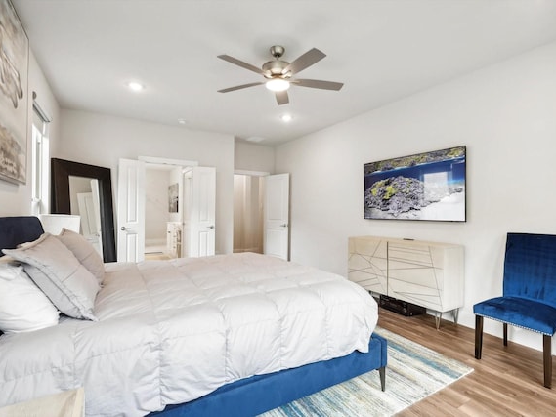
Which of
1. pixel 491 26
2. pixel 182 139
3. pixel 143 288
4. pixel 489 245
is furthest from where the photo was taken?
pixel 182 139

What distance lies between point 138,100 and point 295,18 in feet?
8.56

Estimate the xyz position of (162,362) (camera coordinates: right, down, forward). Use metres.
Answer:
(-0.52, 0.69, 1.32)

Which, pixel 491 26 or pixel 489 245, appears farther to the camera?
pixel 489 245

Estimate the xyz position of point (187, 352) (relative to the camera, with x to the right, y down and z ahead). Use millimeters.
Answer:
(-419, 665, 1361)

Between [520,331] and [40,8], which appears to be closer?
[40,8]

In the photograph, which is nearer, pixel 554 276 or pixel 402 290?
pixel 554 276

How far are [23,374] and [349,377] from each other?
1.61 m

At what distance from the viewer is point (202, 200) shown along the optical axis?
5.23 meters

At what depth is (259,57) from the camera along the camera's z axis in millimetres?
2759

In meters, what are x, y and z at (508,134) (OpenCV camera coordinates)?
(2.21, -0.71, 2.72)

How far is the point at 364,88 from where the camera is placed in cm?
340

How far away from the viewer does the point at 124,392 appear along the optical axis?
1.25 m

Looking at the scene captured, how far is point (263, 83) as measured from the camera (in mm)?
2685

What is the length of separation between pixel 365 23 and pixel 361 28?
0.20ft

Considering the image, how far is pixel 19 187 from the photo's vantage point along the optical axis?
2.46 m

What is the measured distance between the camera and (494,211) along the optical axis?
2.81 m

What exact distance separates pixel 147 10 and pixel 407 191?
3187mm

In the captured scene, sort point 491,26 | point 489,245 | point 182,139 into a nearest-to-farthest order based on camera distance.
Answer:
point 491,26 < point 489,245 < point 182,139

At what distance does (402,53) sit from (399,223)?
6.61 ft

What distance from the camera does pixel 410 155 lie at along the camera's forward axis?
140 inches

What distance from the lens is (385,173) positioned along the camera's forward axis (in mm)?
3886

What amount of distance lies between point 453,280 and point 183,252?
14.9 ft
